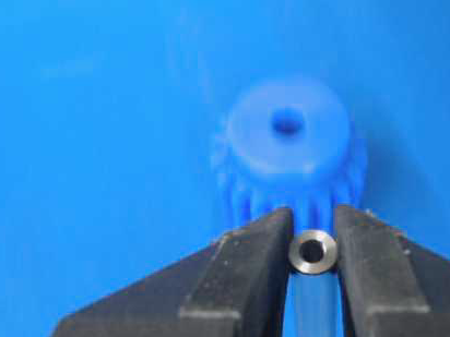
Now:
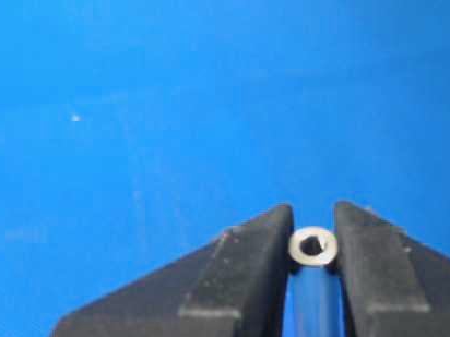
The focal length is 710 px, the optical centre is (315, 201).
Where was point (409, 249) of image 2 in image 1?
on the gripper
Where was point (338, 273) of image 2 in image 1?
moved
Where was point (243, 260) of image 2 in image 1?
on the gripper
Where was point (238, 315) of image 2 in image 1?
on the gripper
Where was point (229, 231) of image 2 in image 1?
on the gripper
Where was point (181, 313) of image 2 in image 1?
on the gripper
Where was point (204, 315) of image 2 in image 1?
on the gripper
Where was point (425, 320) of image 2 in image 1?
on the gripper
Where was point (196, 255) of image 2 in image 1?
on the gripper
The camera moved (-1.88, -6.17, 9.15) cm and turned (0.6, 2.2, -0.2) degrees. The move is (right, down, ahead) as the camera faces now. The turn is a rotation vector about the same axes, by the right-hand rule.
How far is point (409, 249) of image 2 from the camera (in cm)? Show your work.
Match in image 1: it moves with the camera, so can't triangulate
Depth ≈ 12.2 cm
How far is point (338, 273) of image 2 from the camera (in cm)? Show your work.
Match in image 1: it moved, so can't triangulate
Depth ≈ 14.7 cm
